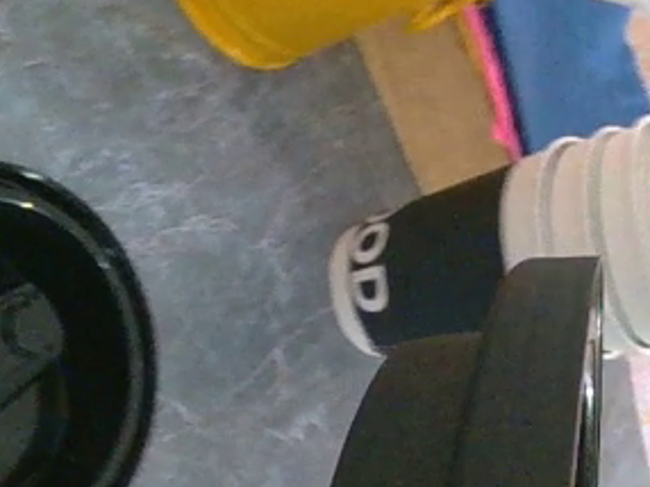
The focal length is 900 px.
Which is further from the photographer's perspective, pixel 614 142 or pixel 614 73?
pixel 614 73

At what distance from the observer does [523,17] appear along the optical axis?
1.398ft

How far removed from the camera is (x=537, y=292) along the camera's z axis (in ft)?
0.269

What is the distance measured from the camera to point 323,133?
1.343 ft

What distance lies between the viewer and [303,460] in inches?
14.03

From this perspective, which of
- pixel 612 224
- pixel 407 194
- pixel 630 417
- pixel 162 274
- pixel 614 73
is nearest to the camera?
pixel 612 224

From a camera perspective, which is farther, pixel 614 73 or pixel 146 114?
pixel 614 73

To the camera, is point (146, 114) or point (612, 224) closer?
point (612, 224)

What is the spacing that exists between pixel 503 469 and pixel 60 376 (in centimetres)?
18.5

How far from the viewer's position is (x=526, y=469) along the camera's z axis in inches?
2.56

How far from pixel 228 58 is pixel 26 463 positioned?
19.7 centimetres

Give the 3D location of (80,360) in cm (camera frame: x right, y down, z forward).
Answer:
(-6.1, 3.0, 23.1)

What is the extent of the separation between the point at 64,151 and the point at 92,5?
0.057 metres

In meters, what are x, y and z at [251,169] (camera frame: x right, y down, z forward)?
(-0.029, -0.029, 0.367)

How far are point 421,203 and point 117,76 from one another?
5.10 inches

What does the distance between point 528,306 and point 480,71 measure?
0.337m

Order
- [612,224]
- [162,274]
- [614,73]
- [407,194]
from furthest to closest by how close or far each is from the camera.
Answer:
[614,73] > [407,194] > [162,274] > [612,224]

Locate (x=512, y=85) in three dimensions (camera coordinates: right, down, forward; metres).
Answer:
(0.087, -0.073, 0.410)

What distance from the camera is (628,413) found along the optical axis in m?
0.620

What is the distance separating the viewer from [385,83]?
44.2 centimetres

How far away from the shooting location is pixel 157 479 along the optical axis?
302 mm

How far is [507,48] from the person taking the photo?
0.405 metres

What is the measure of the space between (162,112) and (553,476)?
0.953ft
